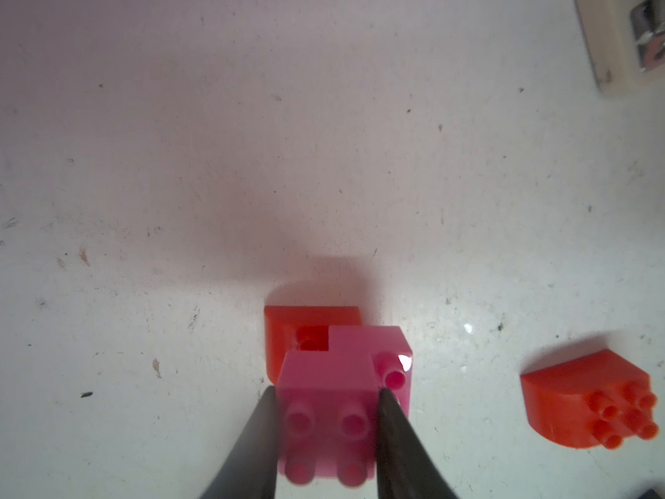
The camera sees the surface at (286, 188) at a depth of 5 inches.
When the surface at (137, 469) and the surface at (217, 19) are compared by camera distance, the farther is the surface at (137, 469).
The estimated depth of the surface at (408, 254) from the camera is 5 inches.
